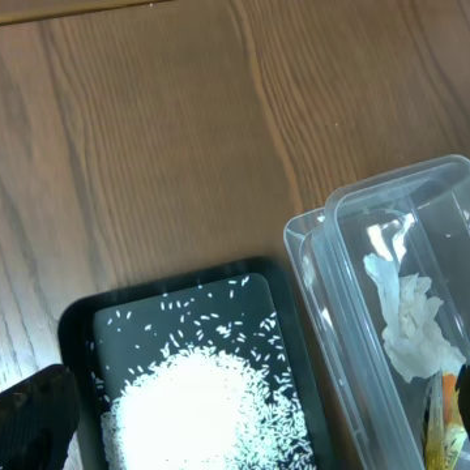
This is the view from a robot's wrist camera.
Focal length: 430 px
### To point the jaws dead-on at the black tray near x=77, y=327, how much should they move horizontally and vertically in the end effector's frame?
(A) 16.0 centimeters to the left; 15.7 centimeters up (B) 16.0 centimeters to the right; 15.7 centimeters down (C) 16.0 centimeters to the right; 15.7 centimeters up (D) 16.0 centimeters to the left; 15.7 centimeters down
D

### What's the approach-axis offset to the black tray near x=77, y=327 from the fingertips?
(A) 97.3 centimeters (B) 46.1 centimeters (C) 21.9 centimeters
C

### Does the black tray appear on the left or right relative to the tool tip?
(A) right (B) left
B

